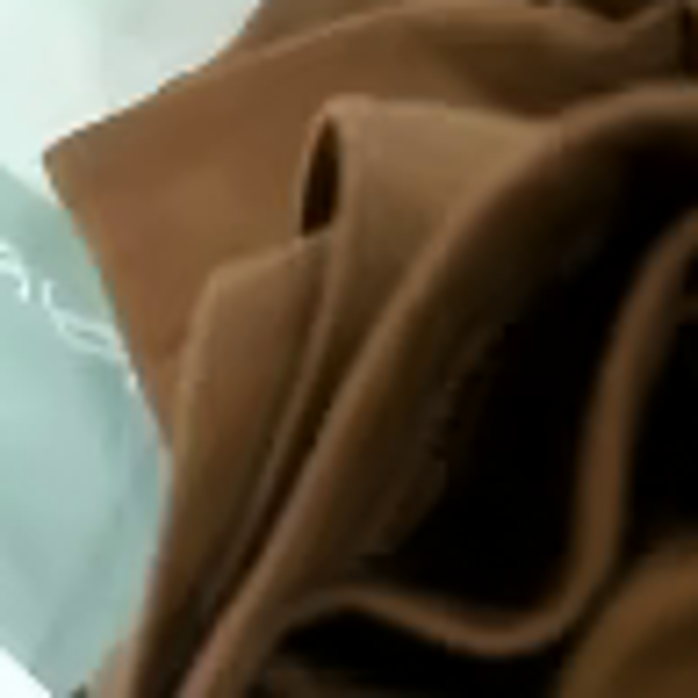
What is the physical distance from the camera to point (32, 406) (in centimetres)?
38.5

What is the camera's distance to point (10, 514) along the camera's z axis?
1.275 feet

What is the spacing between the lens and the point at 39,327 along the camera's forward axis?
384 mm

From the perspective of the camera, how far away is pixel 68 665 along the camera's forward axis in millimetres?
380

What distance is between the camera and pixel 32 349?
38.5 cm

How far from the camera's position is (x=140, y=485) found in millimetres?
371
